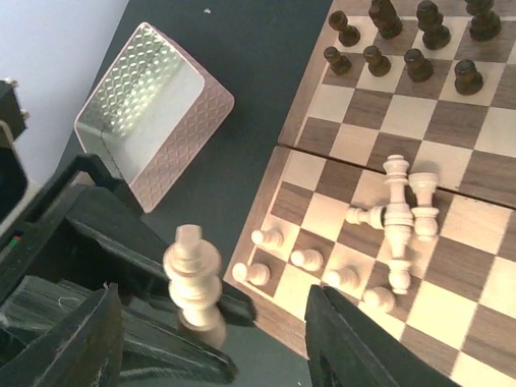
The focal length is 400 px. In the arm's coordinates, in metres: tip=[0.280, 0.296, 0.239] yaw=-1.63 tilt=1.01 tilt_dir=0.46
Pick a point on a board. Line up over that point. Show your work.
Board: pixel (463, 318)
Where the gripper would land: (418, 318)
Offset right in the picture ≈ 0.024 m
Offset up in the picture ≈ -0.001 m
Picture right, in the arm's axes = (cos(yaw), sin(yaw)) = (cos(-1.63), sin(-1.63)) = (-0.059, -0.998)
Picture up, in the arm's axes = (-sin(yaw), cos(yaw)) = (0.998, -0.059)
Move = offset right × picture right + offset up × picture up = 0.024 × (-0.059, -0.998) + (-0.001) × (0.998, -0.059) = (-0.002, -0.024) m
Target = tip + move = (0.280, 0.296) + (-0.002, -0.024) = (0.278, 0.272) m
Length of the move = √((-0.002)² + (-0.024)²) = 0.024 m
Lined up to begin with (within 0.02 m)? 0.024 ≥ 0.02, so no
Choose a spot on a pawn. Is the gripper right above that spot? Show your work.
Pawn: pixel (347, 33)
Where the gripper would land: (418, 318)
Offset right in the picture ≈ -0.011 m
Offset up in the picture ≈ 0.214 m
Picture right, in the arm's axes = (cos(yaw), sin(yaw)) = (cos(-1.63), sin(-1.63)) = (-0.059, -0.998)
Picture up, in the arm's axes = (-sin(yaw), cos(yaw)) = (0.998, -0.059)
Move = offset right × picture right + offset up × picture up = -0.011 × (-0.059, -0.998) + 0.214 × (0.998, -0.059) = (0.214, -0.002) m
Target = tip + move = (0.280, 0.296) + (0.214, -0.002) = (0.494, 0.294) m
Length of the move = √(0.214² + (-0.002)²) = 0.214 m
Lined up (within 0.02 m)? 0.214 ≥ 0.02, so no
